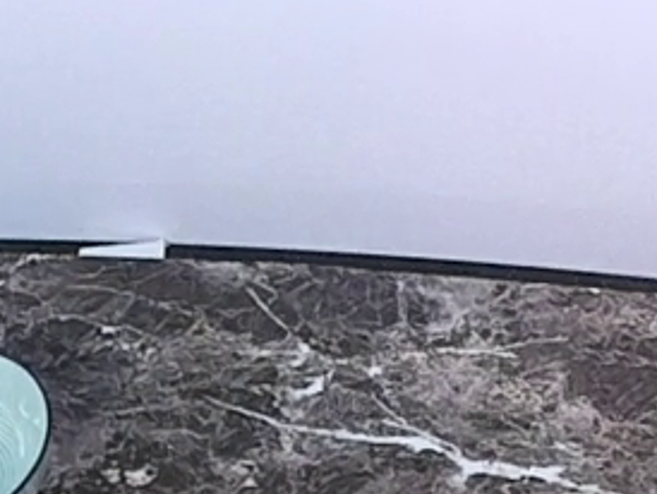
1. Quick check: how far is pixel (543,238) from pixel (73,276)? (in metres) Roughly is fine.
Best guess: 0.31 m.
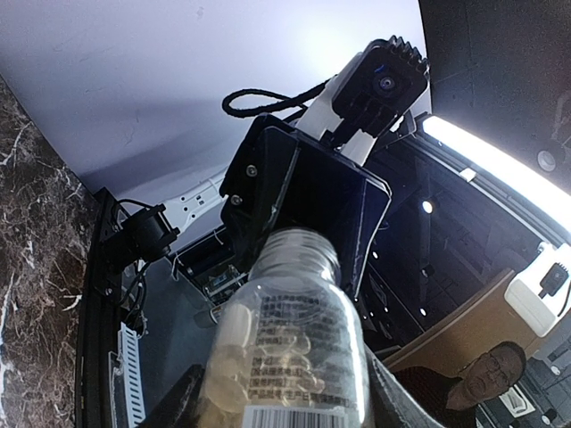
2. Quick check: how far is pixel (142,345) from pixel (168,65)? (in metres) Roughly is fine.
Best guess: 0.54 m.
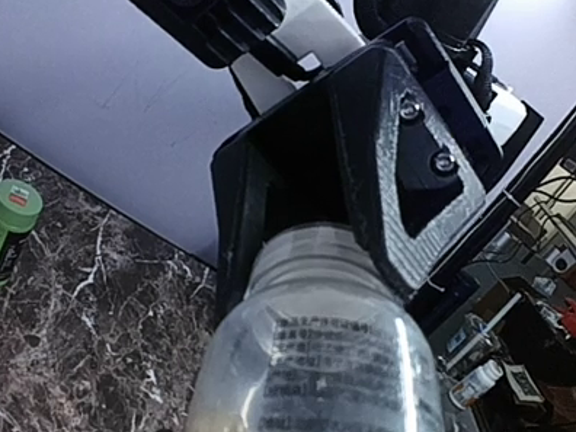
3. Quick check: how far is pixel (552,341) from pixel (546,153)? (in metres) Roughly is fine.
Best guess: 2.91 m.
